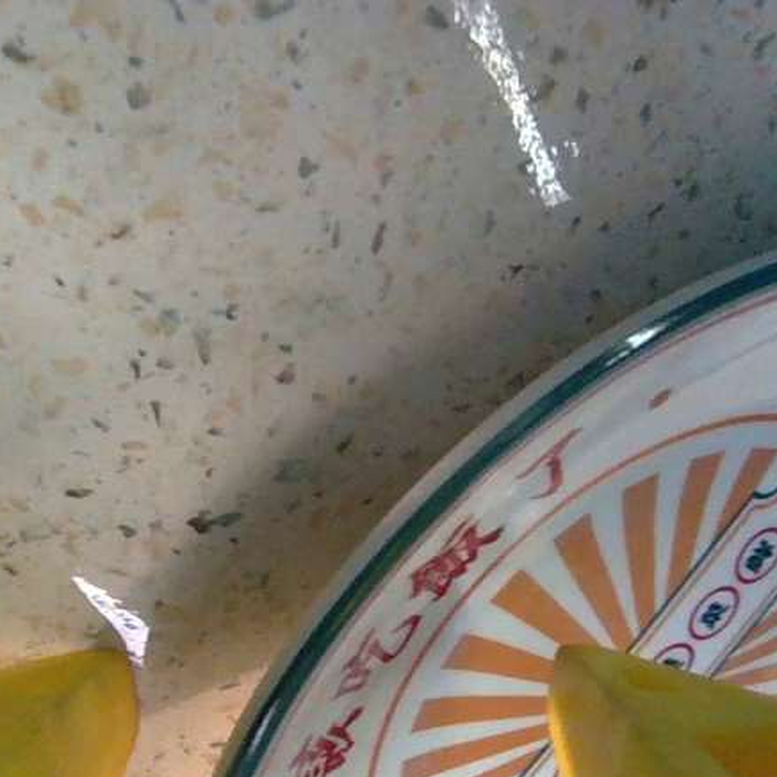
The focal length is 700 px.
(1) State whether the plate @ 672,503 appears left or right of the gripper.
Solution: right
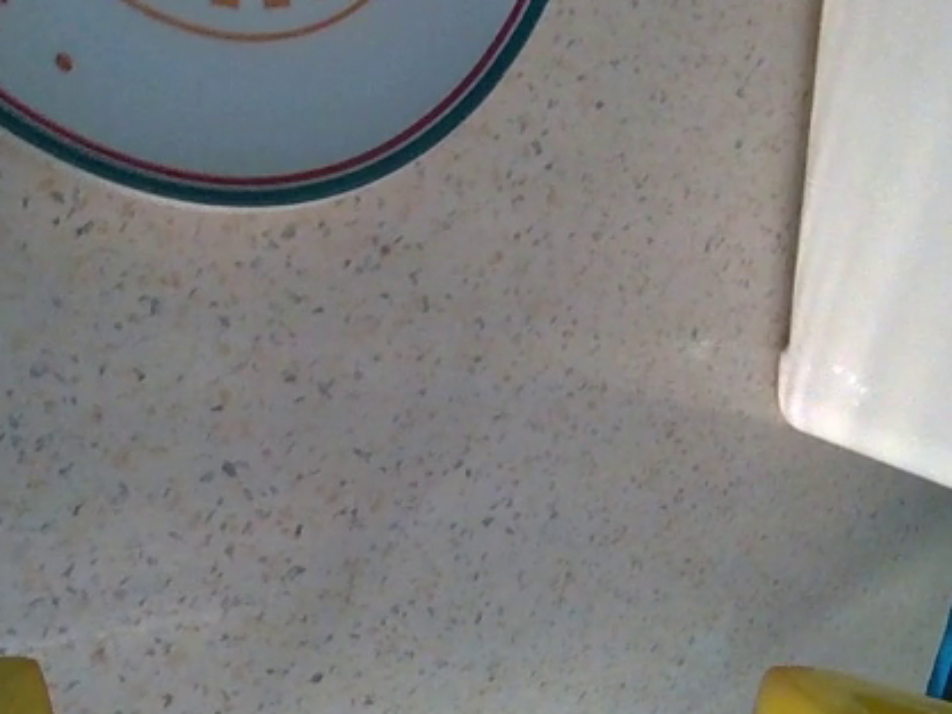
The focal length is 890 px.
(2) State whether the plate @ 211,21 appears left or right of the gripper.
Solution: left
